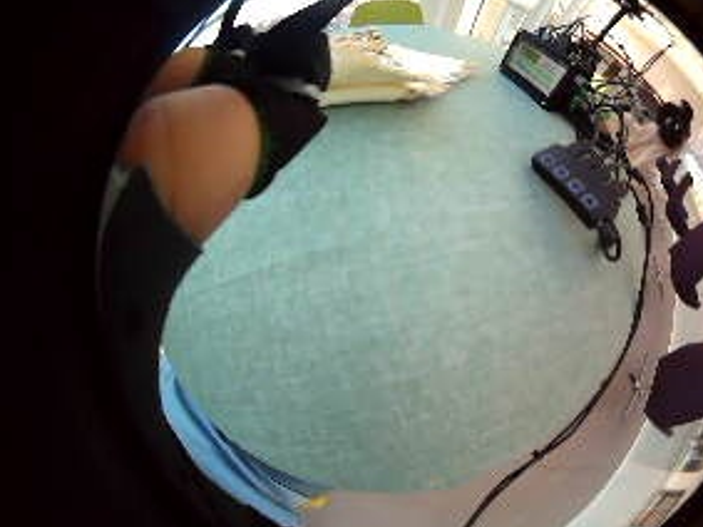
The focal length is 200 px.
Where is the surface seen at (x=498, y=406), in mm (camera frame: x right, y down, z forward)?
(89, 103, 91)

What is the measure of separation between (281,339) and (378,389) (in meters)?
0.07

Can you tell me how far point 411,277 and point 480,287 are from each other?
0.155ft

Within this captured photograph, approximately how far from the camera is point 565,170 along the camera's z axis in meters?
0.09

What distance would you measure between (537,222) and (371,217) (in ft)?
0.45

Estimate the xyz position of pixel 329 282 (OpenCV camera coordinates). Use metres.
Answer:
(-0.015, 0.012, 0.133)

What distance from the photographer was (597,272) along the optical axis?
0.09 m

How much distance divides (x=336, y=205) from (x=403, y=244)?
0.06m

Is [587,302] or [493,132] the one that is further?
[493,132]

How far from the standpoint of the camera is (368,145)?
157 mm

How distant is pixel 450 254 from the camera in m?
0.12

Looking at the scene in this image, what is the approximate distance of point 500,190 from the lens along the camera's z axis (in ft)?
0.41

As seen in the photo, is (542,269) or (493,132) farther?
(493,132)

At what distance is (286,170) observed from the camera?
0.16 meters

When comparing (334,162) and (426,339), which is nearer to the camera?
(426,339)

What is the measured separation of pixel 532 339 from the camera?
9.5cm

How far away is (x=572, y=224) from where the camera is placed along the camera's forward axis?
10.2 centimetres

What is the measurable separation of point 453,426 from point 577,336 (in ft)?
0.41

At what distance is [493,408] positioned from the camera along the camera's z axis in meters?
0.09

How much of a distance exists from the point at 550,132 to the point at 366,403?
0.35 metres

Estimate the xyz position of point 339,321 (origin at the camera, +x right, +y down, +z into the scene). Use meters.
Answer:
(-0.009, 0.036, 0.126)
